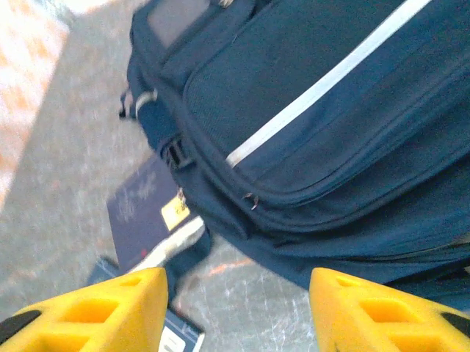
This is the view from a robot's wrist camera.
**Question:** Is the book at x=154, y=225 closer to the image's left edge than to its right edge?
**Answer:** yes

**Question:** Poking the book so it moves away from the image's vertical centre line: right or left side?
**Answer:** right

